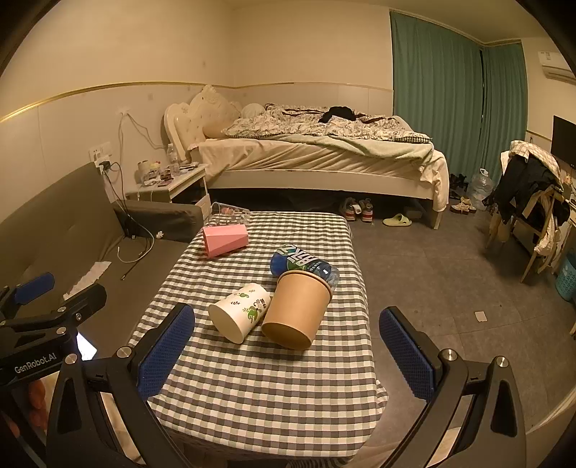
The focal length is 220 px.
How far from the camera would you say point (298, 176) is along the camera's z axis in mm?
1476

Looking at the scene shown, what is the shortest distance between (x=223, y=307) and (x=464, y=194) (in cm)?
309.0

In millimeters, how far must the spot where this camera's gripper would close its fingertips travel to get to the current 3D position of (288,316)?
152

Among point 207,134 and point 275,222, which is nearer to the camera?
point 275,222

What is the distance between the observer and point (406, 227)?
61.03 inches

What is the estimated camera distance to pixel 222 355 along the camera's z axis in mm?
291

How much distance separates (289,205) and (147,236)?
1.181 metres

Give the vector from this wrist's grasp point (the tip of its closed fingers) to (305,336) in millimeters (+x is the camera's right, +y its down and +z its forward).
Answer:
(22, 82, 132)

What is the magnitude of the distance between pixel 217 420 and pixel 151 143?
1.668 m

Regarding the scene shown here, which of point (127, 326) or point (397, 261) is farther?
point (397, 261)

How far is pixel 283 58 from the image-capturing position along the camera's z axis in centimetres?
213.3

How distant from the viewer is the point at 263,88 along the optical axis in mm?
2398

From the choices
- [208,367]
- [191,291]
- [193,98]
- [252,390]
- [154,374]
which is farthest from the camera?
[193,98]

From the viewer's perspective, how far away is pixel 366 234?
4.871 feet

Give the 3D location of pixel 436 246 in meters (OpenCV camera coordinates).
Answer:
(1.072, 0.037, 1.338)

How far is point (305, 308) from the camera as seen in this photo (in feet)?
0.923

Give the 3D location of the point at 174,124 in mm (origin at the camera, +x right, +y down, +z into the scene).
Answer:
(-859, -889, 1356)

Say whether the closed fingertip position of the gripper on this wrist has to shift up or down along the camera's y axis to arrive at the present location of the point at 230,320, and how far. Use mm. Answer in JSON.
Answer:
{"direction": "down", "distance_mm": 70}

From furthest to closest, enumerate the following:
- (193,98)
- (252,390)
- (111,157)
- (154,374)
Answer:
(193,98) → (111,157) → (252,390) → (154,374)

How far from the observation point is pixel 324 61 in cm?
208.9

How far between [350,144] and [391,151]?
283mm

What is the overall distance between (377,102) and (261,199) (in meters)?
2.021

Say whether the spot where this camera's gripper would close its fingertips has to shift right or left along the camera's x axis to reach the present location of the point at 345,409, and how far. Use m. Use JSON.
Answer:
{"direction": "right", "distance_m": 0.073}

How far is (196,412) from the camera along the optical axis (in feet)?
0.686

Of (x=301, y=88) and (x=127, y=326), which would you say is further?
(x=301, y=88)

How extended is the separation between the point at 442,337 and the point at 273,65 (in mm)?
3194

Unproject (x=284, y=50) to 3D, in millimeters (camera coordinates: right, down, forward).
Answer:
(-35, -2453, 2059)
